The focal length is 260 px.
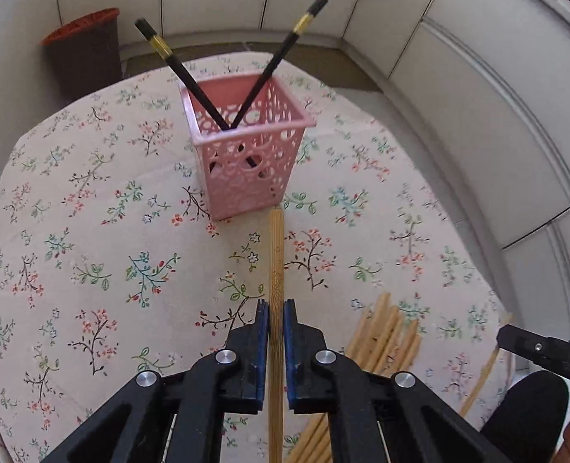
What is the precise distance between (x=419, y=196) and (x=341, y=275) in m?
0.163

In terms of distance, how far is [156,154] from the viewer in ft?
0.789

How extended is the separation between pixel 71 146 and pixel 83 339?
0.764 ft

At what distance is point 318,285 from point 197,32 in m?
1.092

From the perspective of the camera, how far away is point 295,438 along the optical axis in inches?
6.02

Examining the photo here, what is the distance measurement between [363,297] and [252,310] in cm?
10.0

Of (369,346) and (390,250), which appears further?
(390,250)

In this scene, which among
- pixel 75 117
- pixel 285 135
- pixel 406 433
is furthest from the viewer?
pixel 75 117

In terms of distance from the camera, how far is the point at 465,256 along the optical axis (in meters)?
0.268

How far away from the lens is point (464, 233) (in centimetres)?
66.1

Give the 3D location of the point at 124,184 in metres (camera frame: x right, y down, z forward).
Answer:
(-0.161, -0.050, 0.218)

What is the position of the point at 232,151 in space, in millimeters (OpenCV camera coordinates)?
(-32, -49, 150)

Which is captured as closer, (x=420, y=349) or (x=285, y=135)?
(x=285, y=135)

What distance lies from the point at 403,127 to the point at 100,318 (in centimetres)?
99.7

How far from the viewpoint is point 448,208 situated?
688 millimetres

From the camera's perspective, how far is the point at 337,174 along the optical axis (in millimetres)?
275

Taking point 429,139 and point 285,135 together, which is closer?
point 285,135

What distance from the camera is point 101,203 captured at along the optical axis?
0.204m

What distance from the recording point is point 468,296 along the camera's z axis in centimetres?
24.4

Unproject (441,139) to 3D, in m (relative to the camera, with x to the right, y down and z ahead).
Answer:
(0.522, -0.311, 0.697)

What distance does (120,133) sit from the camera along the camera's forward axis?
0.241m

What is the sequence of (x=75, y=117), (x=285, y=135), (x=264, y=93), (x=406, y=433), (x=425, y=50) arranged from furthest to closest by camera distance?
1. (x=425, y=50)
2. (x=75, y=117)
3. (x=264, y=93)
4. (x=285, y=135)
5. (x=406, y=433)

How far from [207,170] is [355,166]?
190 millimetres
